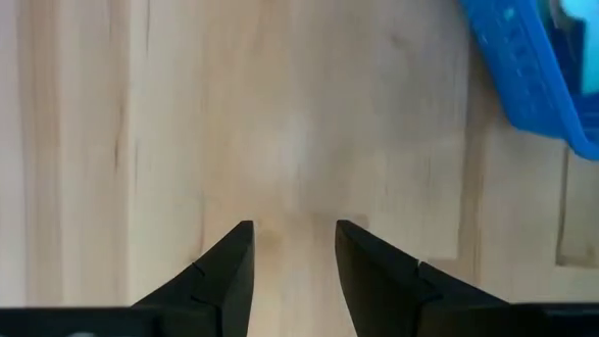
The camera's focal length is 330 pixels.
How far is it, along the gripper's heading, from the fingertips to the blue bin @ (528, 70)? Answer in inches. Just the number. 1.3
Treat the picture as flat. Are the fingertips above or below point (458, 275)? Above
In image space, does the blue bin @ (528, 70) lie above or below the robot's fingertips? Above
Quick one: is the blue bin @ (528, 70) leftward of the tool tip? No
